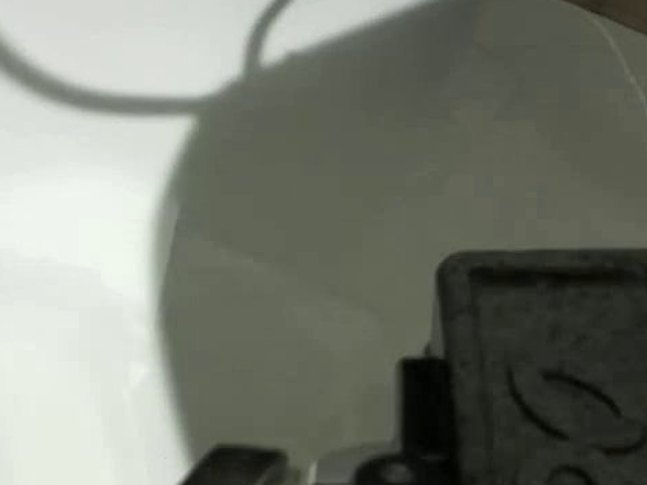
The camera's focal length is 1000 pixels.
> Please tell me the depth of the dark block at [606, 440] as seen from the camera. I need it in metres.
Close to 0.139 metres.
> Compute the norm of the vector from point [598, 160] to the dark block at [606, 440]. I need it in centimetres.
The distance is about 33.2 centimetres.
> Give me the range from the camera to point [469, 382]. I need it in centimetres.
Point [469, 382] sits about 14.7 centimetres away.
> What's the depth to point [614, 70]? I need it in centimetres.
Roughly 51.0 centimetres from the viewpoint.
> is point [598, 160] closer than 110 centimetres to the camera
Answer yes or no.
Yes
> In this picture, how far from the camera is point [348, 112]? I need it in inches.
Somewhere near 16.7 inches.
